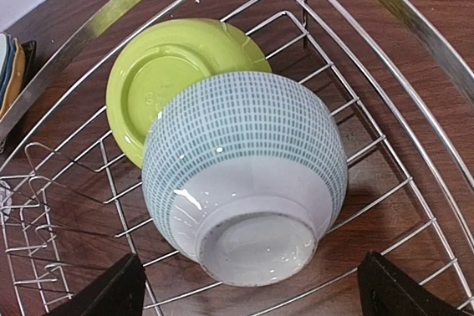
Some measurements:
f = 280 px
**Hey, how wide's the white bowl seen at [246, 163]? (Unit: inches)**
3.6 inches

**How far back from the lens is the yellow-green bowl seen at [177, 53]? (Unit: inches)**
5.5 inches

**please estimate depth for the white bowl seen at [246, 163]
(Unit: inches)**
3.9 inches

